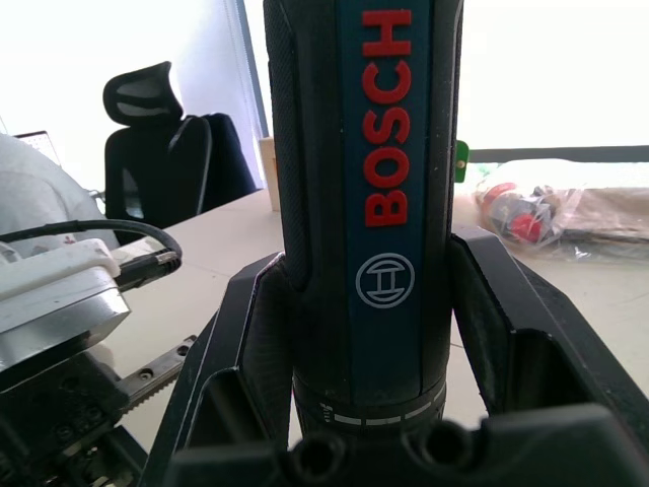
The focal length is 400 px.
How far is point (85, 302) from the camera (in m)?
0.110
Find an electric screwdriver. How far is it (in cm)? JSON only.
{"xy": [363, 70], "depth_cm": 6.2}
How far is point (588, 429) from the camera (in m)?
0.046
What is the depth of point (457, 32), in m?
0.066
